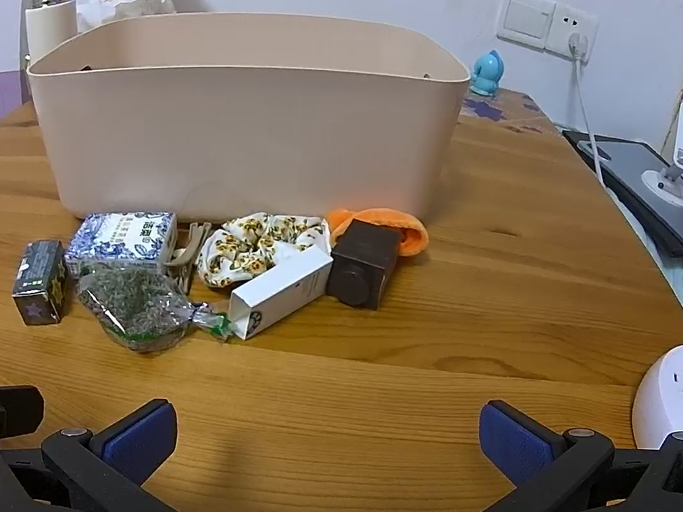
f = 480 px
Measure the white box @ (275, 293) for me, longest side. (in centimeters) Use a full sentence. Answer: Lengthwise, the white box @ (275, 293) comes in at around 6.3 cm.
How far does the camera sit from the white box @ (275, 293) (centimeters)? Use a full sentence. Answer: From the lens, the white box @ (275, 293) is about 23.3 cm away.
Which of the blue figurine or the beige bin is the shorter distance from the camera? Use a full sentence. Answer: Looking at the blue figurine and the beige bin, what sits nearer the lens is the beige bin.
